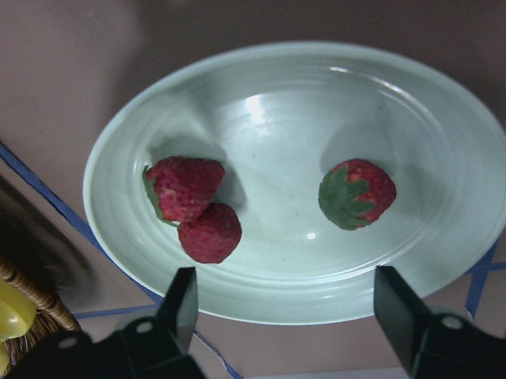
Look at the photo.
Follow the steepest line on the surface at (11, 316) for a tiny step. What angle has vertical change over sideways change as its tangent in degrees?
55 degrees

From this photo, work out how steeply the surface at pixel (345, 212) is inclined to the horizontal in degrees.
33 degrees

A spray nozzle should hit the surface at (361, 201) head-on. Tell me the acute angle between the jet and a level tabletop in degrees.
53 degrees

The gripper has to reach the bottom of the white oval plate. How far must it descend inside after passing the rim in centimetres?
2.1 cm

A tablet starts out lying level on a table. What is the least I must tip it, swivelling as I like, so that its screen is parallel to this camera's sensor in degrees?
47 degrees

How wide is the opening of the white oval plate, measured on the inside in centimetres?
18.9 cm

